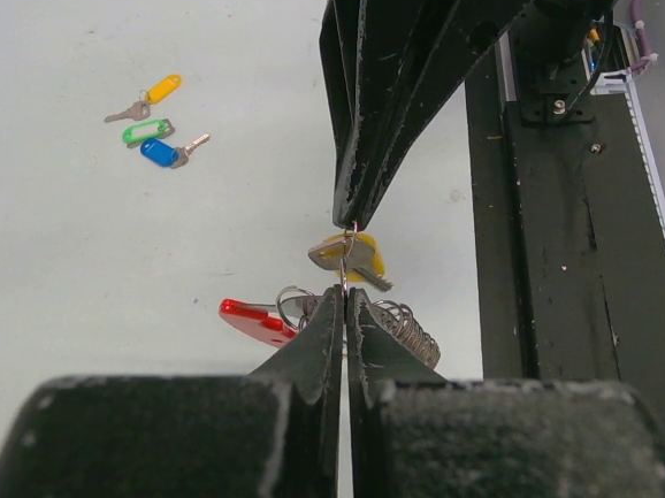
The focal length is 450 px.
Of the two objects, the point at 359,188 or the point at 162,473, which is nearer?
the point at 162,473

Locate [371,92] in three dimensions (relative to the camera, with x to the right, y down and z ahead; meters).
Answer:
(0.012, -0.048, 0.137)

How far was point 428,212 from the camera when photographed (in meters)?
0.420

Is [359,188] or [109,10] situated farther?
[109,10]

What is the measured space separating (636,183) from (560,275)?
12.1 cm

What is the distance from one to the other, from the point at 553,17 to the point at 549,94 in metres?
0.071

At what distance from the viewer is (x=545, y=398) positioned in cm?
3.3

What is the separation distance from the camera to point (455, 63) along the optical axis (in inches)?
5.14

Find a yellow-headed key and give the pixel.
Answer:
[359,257]

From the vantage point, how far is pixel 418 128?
0.144 metres

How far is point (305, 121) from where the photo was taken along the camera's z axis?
480 mm

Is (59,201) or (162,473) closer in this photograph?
(162,473)

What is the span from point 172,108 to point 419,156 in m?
0.284

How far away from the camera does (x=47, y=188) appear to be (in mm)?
487

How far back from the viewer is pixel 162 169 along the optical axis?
477 millimetres

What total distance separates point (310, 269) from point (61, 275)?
243mm

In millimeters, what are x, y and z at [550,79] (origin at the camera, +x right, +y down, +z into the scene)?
(224, -174, 448)

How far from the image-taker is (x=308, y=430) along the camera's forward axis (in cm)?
4.8
